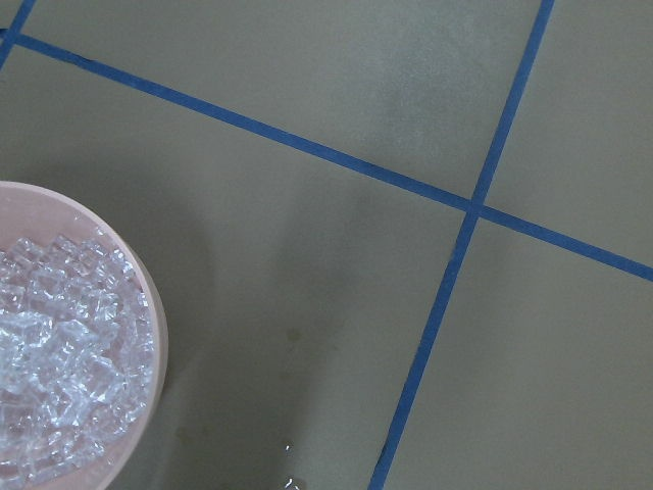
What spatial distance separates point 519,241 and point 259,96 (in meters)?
0.23

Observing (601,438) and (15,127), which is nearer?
(601,438)

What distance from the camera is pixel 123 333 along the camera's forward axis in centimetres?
31.6

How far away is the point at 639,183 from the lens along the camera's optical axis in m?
0.37

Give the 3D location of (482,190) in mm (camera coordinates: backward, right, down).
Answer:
(-368, 120, -41)

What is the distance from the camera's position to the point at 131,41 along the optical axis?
38.4 cm

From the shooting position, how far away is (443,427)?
1.129 ft

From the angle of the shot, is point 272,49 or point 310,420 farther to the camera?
point 272,49

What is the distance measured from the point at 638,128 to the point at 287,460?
37.4 cm

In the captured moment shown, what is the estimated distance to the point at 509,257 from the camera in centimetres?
36.1

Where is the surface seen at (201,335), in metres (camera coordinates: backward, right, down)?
(-0.352, -0.094, 0.069)

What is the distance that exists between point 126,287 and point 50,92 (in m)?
0.18

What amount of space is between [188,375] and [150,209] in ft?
0.42

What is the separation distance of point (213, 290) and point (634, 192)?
33.4 cm

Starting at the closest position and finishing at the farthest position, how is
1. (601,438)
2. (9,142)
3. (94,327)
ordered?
(94,327) → (601,438) → (9,142)

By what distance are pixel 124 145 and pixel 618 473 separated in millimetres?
445

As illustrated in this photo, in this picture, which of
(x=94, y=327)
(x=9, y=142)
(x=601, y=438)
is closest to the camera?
(x=94, y=327)

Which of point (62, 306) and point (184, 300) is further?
point (184, 300)

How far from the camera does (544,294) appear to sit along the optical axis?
35.7 centimetres

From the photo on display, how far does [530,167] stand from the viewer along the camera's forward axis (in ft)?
1.22

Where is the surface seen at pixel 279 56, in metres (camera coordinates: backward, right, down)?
(-0.383, -0.040, -0.152)

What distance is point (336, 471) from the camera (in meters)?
0.34

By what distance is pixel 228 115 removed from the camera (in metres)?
0.38
